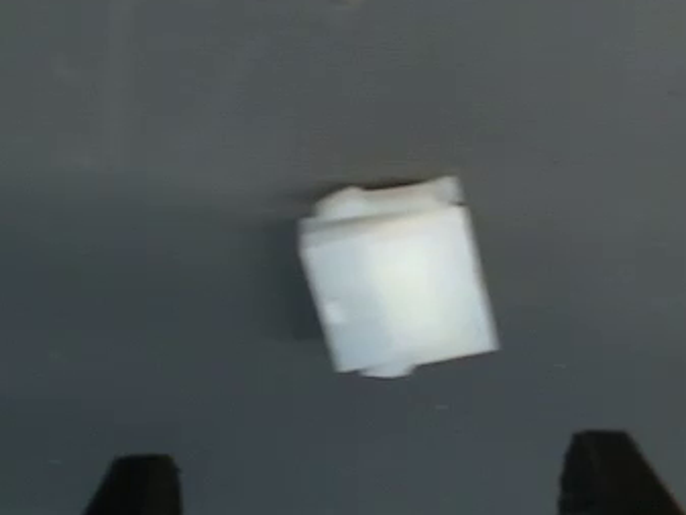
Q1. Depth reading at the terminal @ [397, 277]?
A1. Around 0.178 meters

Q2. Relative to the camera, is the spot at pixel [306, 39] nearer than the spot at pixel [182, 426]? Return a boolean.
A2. True

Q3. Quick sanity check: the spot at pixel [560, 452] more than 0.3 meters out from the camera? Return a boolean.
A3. False

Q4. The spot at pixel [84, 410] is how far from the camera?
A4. Around 0.199 meters

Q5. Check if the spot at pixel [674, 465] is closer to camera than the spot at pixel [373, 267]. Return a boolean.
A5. False

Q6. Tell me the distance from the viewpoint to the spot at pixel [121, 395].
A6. Around 0.198 meters

